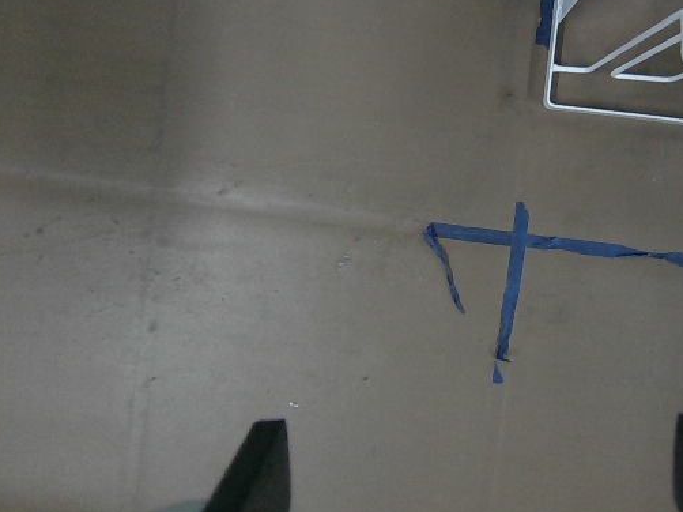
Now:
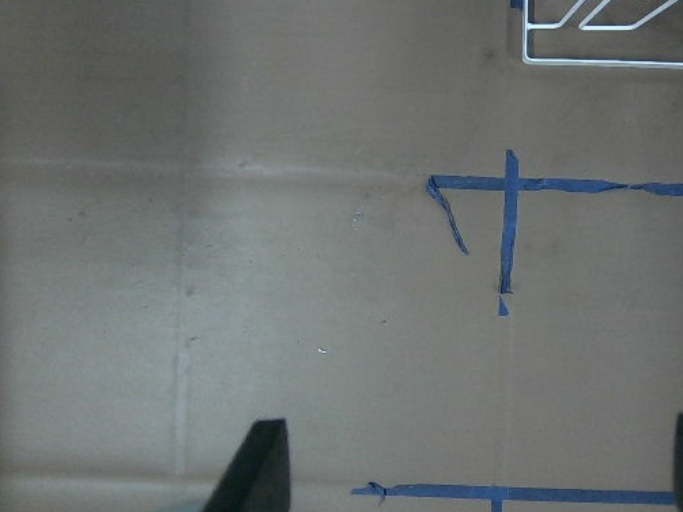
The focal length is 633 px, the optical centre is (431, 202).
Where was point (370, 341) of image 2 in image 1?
[347, 398]
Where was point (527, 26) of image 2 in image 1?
[552, 67]
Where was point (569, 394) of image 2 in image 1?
[560, 475]
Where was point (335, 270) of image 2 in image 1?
[315, 317]
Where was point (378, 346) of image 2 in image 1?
[356, 405]
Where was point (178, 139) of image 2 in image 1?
[153, 158]
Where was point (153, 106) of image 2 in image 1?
[127, 119]
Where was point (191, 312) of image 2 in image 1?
[152, 350]
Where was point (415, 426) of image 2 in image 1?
[389, 496]
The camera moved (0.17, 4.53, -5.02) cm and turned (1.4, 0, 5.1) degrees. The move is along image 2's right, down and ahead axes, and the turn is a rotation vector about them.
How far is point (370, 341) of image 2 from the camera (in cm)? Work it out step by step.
Match in image 1: (347, 398)
Lens distortion: small
Without the rotation = (347, 398) rotated by (-1.4, 0, -5.1) degrees = (365, 422)
Disparity in y = 422 − 341 = 81 px
Pixels from centre = 422 − 202 = 220 px
Depth = (focal length × move down − pixels from centre × move ahead) / disparity = (633 × 4.53 − 220 × (-5.02)) / 81 = (2867.49 − (-1104.4)) / 81 = 3971.89 / 81 = 49.0 cm
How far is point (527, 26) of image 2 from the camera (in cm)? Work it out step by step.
Match in image 1: (552, 67)
Lens distortion: small
Without the rotation = (552, 67) rotated by (-1.4, 0, -5.1) degrees = (540, 73)
Disparity in y = 73 − 26 = 47 px
Pixels from centre = 73 − 202 = -129 px
Depth = (focal length × move down − pixels from centre × move ahead) / disparity = (633 × 4.53 − (-129) × (-5.02)) / 47 = (2867.49 − 647.58) / 47 = 2219.91 / 47 = 47.2 cm
